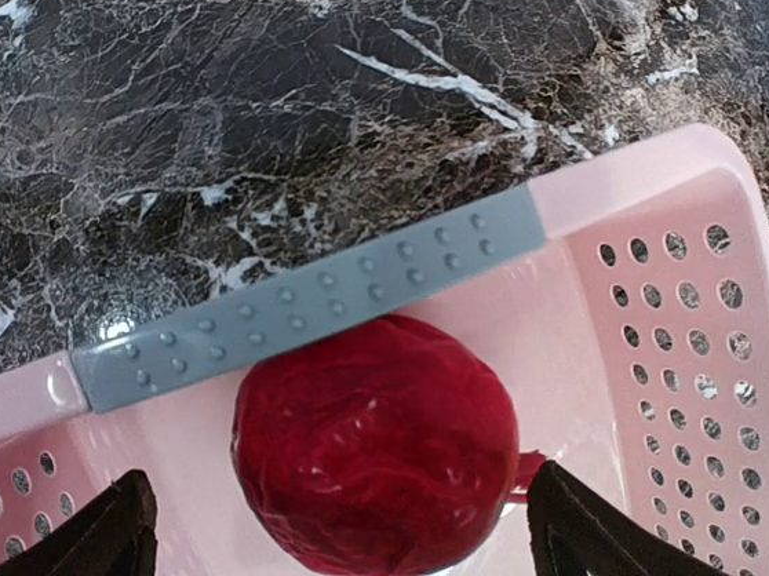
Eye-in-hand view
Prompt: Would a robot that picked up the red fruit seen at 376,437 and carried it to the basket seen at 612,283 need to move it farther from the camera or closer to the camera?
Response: Farther.

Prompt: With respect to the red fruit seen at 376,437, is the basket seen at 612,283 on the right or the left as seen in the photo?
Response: Right.

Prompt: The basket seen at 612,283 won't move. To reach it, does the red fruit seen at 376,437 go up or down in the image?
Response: Up.

